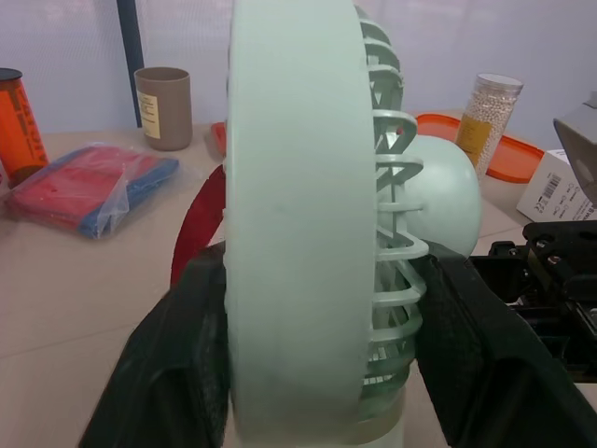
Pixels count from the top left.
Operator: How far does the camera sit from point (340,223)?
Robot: It's about 6.1 cm away.
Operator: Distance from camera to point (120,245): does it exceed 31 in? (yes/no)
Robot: No.
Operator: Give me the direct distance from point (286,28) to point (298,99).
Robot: Roughly 1.6 cm in a straight line.
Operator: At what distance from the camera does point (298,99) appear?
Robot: Looks like 6.4 cm.
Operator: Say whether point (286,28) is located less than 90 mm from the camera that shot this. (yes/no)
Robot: Yes.
